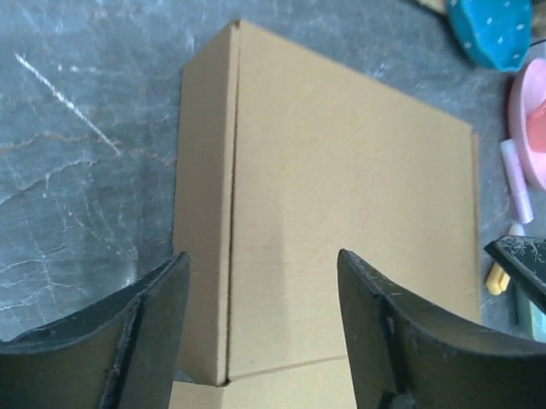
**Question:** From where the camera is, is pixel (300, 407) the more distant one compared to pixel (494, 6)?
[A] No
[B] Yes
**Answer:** A

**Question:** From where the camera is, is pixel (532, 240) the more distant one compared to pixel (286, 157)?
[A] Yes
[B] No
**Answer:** A

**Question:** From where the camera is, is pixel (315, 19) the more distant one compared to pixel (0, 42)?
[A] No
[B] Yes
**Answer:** B

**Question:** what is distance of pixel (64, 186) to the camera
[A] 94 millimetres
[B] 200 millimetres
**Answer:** B

